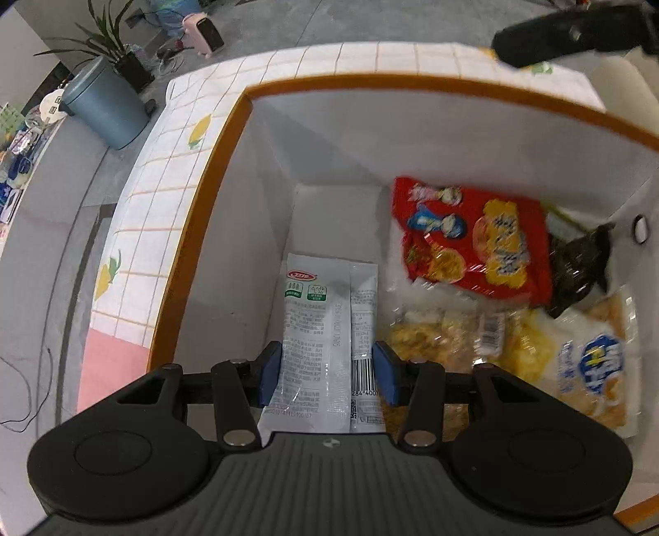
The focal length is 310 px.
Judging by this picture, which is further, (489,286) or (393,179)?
(393,179)

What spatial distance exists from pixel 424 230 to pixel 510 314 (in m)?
0.074

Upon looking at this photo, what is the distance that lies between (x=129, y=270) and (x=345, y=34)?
118.0cm

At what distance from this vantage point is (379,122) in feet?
0.522

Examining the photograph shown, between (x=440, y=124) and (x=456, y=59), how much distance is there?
20.5 centimetres

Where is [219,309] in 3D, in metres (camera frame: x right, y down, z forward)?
(-0.057, 0.018, 0.148)

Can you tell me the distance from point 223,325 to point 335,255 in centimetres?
8.9

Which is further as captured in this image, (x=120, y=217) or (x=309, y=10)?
(x=309, y=10)

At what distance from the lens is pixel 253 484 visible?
4.7cm

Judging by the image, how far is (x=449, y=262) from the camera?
0.552 ft

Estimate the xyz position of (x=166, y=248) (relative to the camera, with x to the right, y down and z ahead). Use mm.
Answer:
(-147, -23, 246)

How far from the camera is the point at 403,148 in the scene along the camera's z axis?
0.176 m

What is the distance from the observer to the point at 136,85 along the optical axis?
110.1 cm

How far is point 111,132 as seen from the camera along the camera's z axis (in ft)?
3.014

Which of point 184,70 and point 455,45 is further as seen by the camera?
point 184,70

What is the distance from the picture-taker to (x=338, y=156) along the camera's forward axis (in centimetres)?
19.3

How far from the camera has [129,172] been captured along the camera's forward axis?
929 mm

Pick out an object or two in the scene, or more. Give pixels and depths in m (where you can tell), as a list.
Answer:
- red snack bag (474, 239): 0.171 m
- white snack packet (325, 326)
